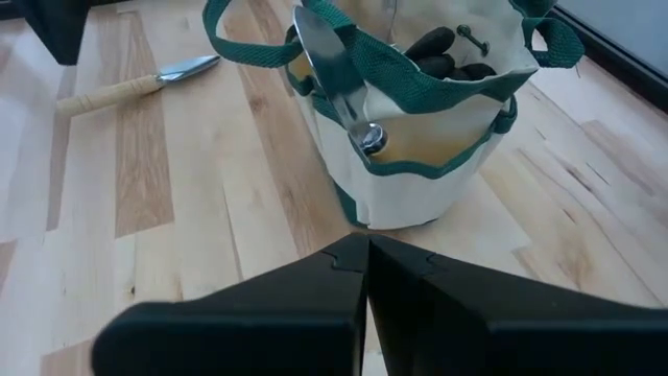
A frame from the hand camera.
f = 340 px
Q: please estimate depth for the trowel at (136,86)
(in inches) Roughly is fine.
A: About 14 inches
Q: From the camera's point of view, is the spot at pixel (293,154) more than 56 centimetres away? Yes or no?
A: No
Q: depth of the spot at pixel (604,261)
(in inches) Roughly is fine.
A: About 10 inches
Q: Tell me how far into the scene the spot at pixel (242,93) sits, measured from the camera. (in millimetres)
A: About 372 millimetres
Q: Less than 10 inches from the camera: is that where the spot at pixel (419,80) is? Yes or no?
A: Yes
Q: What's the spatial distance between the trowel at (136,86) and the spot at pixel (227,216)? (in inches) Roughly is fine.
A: About 8 inches
